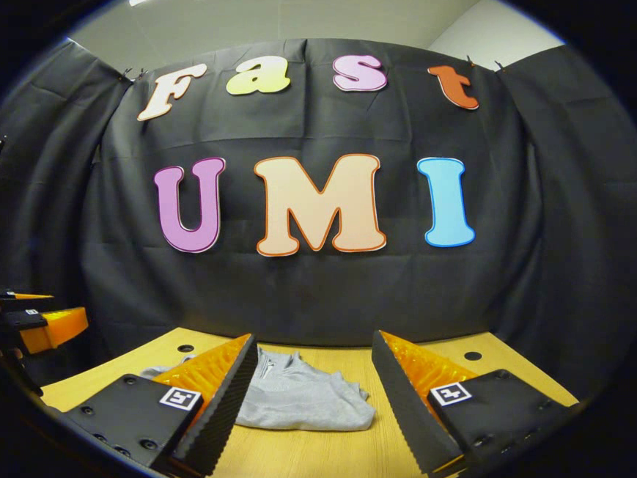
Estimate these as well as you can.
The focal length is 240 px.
distance camera to the spot at pixel <426, 133> (inches) = 25.3
the spot at pixel <484, 164> distance from viewpoint (inches) = 24.5
farther object (the spot at pixel <294, 86> | the spot at pixel <212, 386>) = spot at pixel <294, 86>
the spot at pixel <459, 122> depth from viewpoint (inches) = 25.2
the spot at pixel <335, 74> depth (from camera) (inches) = 26.2
